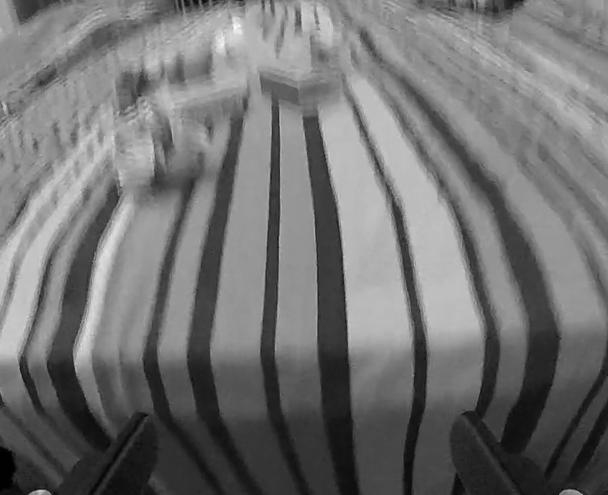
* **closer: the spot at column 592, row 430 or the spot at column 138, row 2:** the spot at column 592, row 430
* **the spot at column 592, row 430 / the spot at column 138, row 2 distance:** 172.3 cm
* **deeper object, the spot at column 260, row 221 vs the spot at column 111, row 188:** the spot at column 111, row 188
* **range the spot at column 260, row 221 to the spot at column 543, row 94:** 40.5 cm
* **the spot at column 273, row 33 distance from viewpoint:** 72.4 cm
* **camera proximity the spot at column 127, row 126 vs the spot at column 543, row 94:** the spot at column 127, row 126
